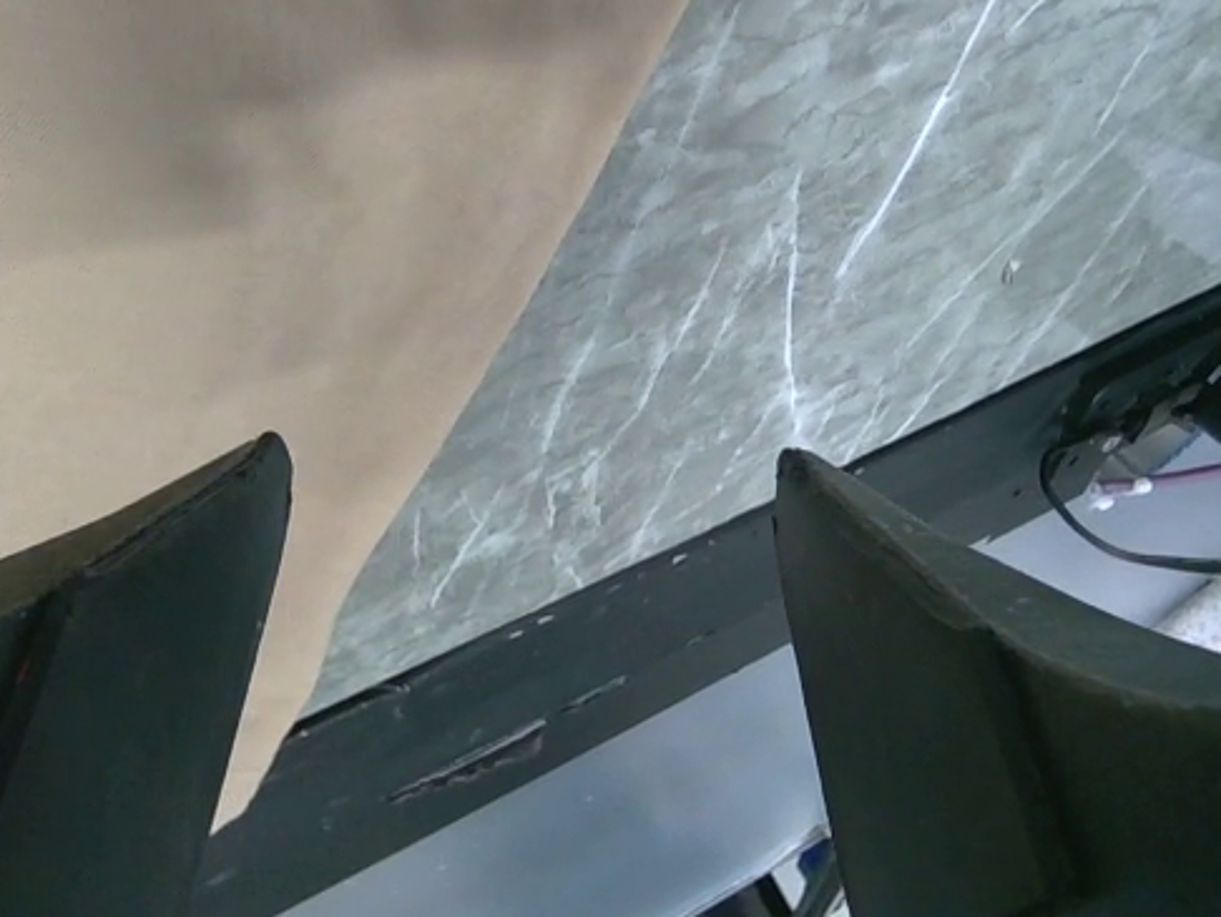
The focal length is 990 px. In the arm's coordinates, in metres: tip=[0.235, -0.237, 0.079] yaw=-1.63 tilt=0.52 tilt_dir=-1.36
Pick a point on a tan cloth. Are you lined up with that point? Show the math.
Tan cloth: at (282, 31)
Where the gripper would land: (370, 227)
Gap right in the image ≈ -0.010 m
Gap up in the image ≈ 0.044 m
Image right, in the arm's axes = (cos(yaw), sin(yaw)) = (cos(-1.63), sin(-1.63)) = (-0.059, -0.998)
Image up, in the arm's axes = (-sin(yaw), cos(yaw)) = (0.998, -0.059)
Move = gap right × image right + gap up × image up = -0.010 × (-0.059, -0.998) + 0.044 × (0.998, -0.059) = (0.045, 0.007) m
Goal = tip + move = (0.235, -0.237) + (0.045, 0.007) = (0.280, -0.230) m
Distance to move = √(0.045² + 0.007²) = 0.046 m
Lined up (within 0.02 m)? 0.046 ≥ 0.02, so no
